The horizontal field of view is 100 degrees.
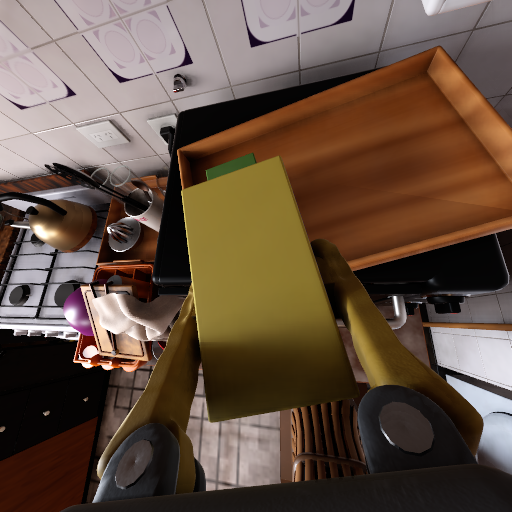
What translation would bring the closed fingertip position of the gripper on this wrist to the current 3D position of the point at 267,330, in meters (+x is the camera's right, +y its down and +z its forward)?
(-0.001, 0.017, -0.049)

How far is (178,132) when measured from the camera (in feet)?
1.284

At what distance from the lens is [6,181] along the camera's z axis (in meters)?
0.836

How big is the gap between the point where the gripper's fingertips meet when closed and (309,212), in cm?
17.5

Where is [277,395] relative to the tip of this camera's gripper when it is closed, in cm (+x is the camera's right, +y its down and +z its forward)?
(0.2, 3.8, -5.7)

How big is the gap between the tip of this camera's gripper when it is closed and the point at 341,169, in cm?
22.9

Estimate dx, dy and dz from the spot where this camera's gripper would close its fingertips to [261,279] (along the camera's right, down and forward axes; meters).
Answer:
(-0.003, -0.003, -0.043)

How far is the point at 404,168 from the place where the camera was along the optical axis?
0.883 ft

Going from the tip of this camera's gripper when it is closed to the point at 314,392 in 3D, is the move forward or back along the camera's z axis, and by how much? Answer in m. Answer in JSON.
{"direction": "back", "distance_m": 0.059}

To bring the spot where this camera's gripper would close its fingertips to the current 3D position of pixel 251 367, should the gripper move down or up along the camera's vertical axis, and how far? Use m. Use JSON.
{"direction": "down", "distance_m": 0.031}

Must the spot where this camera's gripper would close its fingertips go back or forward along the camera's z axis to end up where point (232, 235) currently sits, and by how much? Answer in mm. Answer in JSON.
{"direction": "back", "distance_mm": 33}

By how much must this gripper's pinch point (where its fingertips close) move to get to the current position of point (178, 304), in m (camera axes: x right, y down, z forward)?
(-0.186, 0.100, 0.361)

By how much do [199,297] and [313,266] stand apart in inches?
2.05

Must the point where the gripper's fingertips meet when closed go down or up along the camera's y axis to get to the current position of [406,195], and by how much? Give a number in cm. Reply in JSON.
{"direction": "up", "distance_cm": 8.6}

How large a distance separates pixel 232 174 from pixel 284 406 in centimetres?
10.6

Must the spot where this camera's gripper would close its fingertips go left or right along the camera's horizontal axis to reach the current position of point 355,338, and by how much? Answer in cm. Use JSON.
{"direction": "right", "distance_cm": 2.8}

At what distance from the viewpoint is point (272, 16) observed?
36.4 cm

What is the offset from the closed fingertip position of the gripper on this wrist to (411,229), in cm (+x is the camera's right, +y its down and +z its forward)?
(17.5, -4.4, 11.2)

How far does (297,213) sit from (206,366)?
0.076 m

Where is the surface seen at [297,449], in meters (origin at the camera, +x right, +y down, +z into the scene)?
(0.154, 0.718, 0.791)
